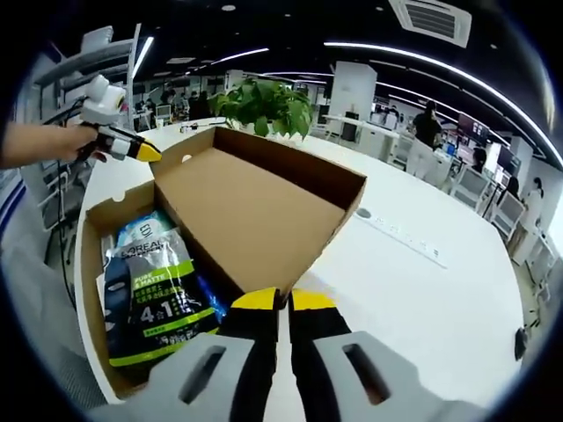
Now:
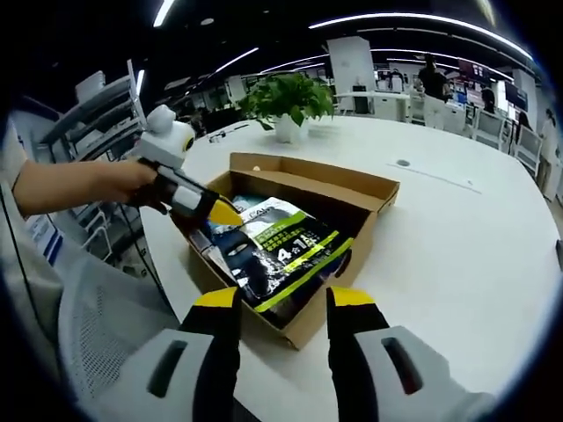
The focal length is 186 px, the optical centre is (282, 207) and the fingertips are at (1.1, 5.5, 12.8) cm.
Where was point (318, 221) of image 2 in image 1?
[201, 285]
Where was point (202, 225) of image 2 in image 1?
[116, 234]
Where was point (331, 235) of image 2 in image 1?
[203, 311]
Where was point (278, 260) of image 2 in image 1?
[140, 320]
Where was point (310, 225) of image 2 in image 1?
[192, 286]
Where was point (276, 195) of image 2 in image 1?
[179, 228]
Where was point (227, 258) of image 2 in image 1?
[106, 293]
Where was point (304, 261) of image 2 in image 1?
[163, 333]
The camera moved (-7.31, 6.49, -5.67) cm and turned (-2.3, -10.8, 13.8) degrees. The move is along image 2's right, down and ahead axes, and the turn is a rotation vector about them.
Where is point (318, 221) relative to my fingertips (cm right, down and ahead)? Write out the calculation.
Same point in image 1: (201, 285)
Lens distortion: too large to triangulate
Depth by eye ≈ 22.1 cm
Right of the camera = (x - centre x) * depth / focal length = (318 - 282) * 22.1 / 186 = 4.3 cm
Down from the camera = (y - centre y) * depth / focal length = (221 - 207) * 22.1 / 186 = 1.7 cm
From the fingertips = (right, down, depth) - fingertips = (4.3, 1.7, 22.1) - (1.1, 5.5, 12.8) = (3.2, -3.8, 9.3) cm
Between the fingers? no
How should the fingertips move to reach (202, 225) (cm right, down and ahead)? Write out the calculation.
Same point in image 1: (116, 234)
Lens distortion: too large to triangulate
Depth by eye ≈ 33.7 cm
Right of the camera ≈ -15.5 cm
Down from the camera ≈ 3.5 cm
From the fingertips = (right, down, depth) - fingertips = (-15.5, 3.5, 33.7) - (1.1, 5.5, 12.8) = (-16.6, -2.0, 20.9) cm
Between the fingers? no
